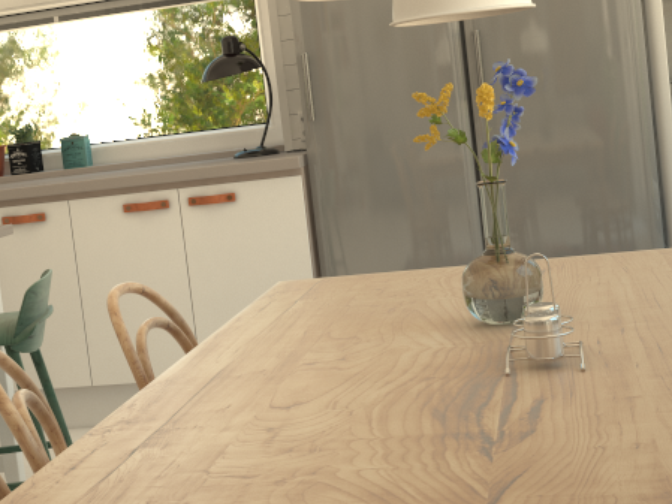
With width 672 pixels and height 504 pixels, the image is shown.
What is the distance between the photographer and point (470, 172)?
458 centimetres

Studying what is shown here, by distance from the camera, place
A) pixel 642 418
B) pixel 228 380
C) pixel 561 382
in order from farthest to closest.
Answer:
pixel 228 380 > pixel 561 382 > pixel 642 418

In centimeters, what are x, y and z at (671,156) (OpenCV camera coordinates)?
(109, -32, 453)

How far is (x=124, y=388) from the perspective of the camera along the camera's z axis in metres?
4.89

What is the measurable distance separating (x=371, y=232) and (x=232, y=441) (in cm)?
321

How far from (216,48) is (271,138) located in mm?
434

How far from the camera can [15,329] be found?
10.7 ft

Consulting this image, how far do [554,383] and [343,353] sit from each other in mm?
393

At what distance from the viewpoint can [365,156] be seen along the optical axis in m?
4.62

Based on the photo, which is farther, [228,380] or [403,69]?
[403,69]

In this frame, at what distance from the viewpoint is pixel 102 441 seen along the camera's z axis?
1526mm

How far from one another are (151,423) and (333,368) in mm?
312

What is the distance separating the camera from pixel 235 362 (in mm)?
1923

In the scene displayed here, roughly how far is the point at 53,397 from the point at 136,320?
1.17 meters

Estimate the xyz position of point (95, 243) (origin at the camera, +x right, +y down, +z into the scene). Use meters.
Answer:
(-0.88, -0.03, 4.78)

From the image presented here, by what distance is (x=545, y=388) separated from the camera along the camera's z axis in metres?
1.58

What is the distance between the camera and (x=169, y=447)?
1470 mm

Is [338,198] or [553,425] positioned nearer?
[553,425]

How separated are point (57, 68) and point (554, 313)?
13.6 ft

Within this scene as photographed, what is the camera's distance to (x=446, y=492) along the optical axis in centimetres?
122

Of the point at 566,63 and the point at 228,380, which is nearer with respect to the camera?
the point at 228,380

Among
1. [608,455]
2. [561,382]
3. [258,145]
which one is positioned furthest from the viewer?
[258,145]

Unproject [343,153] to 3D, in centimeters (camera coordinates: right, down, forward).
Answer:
(2, -34, 463)
